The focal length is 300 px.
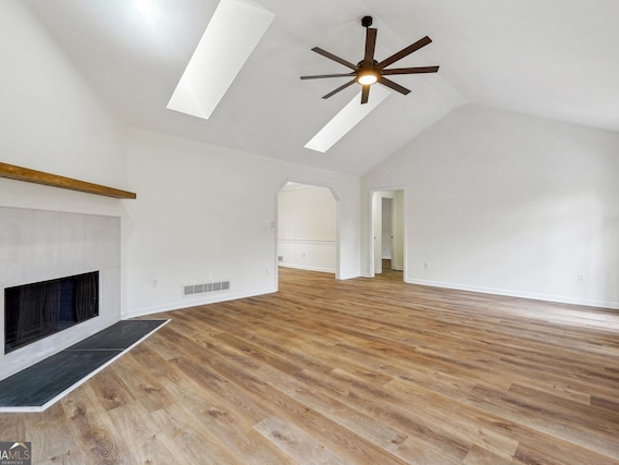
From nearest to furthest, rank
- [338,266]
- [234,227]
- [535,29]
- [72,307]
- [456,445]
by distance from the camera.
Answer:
[456,445], [535,29], [72,307], [234,227], [338,266]

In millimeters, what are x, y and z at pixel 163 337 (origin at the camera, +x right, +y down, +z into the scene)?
(-1630, 1169, 3303)

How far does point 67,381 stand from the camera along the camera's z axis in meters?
2.32

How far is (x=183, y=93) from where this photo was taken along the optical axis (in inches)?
155

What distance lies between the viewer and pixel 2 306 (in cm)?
236

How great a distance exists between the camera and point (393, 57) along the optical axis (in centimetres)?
280

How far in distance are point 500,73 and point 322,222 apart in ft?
17.8

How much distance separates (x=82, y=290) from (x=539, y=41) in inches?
211

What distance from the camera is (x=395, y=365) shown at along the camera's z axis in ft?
8.63

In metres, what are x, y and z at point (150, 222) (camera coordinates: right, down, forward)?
(-2.24, -0.14, 4.17)

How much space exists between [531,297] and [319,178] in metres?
4.57

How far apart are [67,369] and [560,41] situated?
5.25 metres

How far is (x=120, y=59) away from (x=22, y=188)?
5.30ft

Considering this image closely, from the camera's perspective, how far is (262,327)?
12.0 feet

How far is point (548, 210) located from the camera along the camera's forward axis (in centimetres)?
502

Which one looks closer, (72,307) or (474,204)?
(72,307)

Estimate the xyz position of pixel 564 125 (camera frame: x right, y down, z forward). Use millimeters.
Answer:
(4190, -1754, 4852)

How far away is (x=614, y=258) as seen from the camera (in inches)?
178

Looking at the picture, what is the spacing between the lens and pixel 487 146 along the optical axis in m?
5.63

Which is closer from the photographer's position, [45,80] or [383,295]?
[45,80]

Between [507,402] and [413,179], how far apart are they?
527 cm

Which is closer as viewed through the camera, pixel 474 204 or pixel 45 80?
pixel 45 80

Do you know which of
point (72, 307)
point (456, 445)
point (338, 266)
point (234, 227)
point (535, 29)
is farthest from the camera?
point (338, 266)
